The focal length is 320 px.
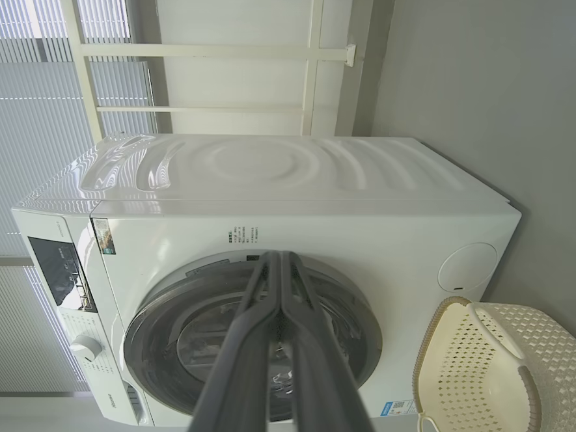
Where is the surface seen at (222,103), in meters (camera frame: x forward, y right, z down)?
(1.162, -0.243, -0.421)

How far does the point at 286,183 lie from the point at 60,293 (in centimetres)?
42.6

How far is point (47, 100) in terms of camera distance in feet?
3.774

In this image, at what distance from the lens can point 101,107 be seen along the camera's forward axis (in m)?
1.136

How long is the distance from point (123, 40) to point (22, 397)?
7.861 ft

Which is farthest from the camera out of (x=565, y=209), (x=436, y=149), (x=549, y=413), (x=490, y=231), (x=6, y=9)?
(x=6, y=9)

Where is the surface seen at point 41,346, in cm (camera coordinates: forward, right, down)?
(178.4, -146.4, 77.9)

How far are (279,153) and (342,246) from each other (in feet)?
0.903

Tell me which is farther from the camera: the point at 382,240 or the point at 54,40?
the point at 54,40

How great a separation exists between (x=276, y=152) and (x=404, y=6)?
2.024 feet

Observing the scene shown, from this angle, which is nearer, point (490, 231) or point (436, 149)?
point (490, 231)

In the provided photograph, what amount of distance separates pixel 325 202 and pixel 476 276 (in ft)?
0.993

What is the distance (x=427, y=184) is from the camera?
0.587 m

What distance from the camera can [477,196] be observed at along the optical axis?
0.555 m

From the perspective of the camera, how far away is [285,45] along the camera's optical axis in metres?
1.093

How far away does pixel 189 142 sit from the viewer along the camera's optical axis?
705 mm

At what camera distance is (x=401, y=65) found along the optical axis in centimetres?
92.7

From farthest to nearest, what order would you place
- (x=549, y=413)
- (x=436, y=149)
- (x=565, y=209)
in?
1. (x=436, y=149)
2. (x=565, y=209)
3. (x=549, y=413)

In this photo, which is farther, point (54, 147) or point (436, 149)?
point (54, 147)

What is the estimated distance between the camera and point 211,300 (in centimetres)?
50.3

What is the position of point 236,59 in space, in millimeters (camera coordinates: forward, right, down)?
(1096, -182, -552)

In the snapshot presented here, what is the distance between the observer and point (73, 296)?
51.4 cm

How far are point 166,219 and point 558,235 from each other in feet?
1.876
